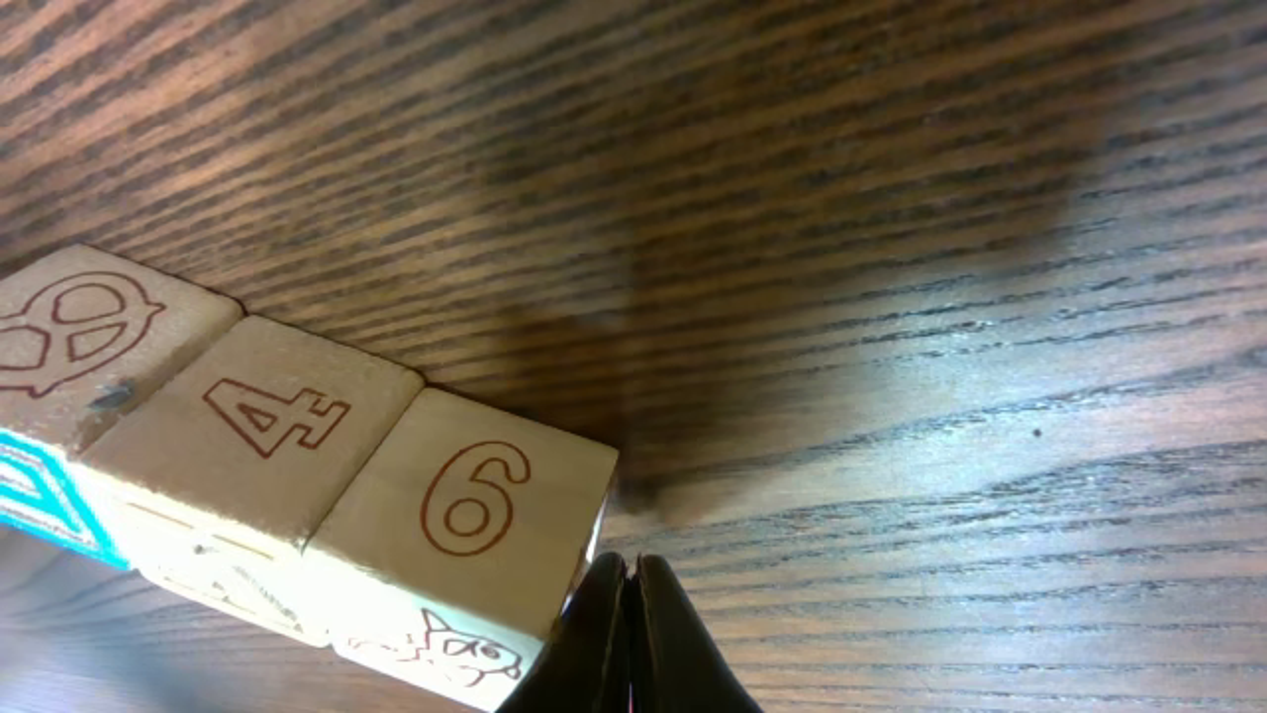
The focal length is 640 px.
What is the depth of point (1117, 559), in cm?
8.1
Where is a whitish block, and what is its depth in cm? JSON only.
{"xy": [218, 474], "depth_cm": 7.8}
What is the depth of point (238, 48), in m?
0.07
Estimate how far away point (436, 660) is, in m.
0.08
